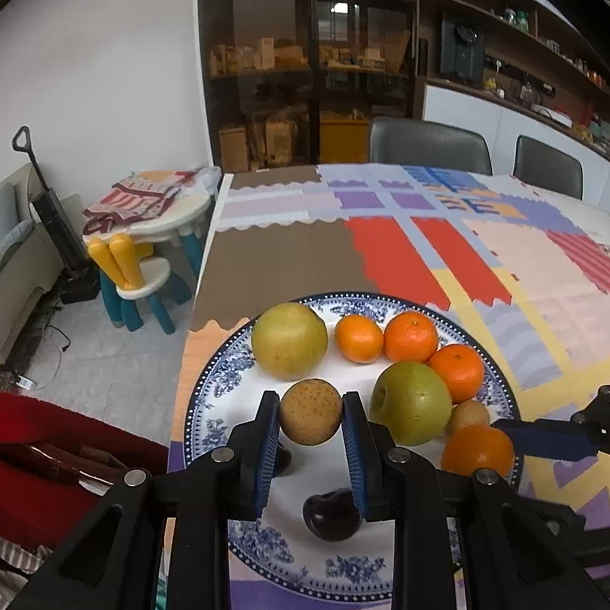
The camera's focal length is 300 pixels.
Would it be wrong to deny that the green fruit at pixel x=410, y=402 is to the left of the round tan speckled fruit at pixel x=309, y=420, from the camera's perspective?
no
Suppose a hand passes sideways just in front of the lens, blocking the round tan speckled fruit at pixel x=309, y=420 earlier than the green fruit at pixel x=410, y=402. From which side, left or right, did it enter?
left
